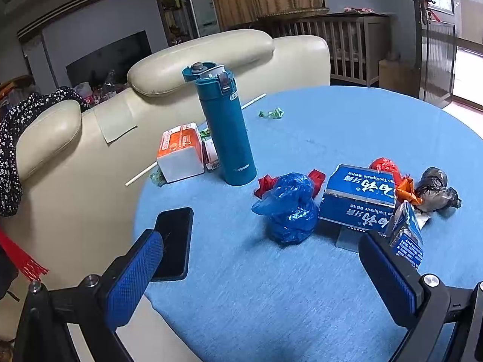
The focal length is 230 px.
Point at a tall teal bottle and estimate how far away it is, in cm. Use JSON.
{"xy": [216, 86], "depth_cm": 32.2}
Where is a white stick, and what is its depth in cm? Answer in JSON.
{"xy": [262, 96], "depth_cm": 79.9}
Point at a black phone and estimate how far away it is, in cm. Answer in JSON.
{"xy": [175, 225], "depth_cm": 36.5}
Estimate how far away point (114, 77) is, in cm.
325.7
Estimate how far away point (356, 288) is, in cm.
23.4
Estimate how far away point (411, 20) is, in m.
1.637
